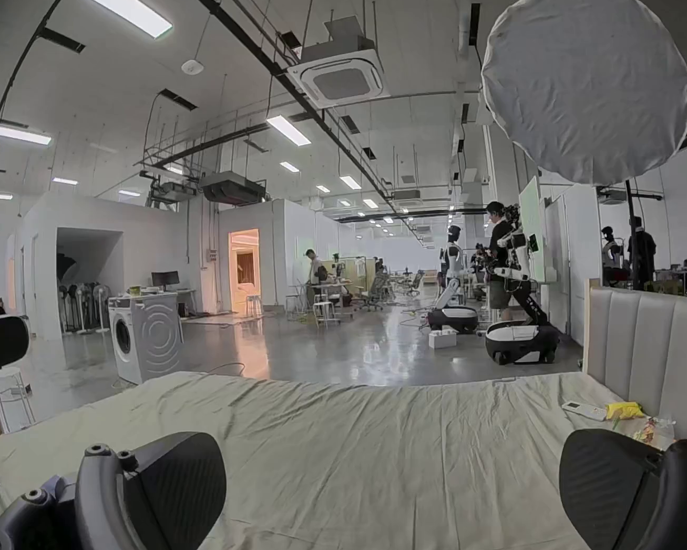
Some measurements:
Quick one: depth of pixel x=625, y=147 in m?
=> About 0.69 metres
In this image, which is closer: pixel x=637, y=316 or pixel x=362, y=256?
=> Pixel x=637, y=316
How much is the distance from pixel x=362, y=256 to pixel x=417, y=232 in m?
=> About 1.48 metres
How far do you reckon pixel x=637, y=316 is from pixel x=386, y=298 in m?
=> About 6.46 metres
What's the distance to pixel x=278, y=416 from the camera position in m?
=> About 0.90 metres
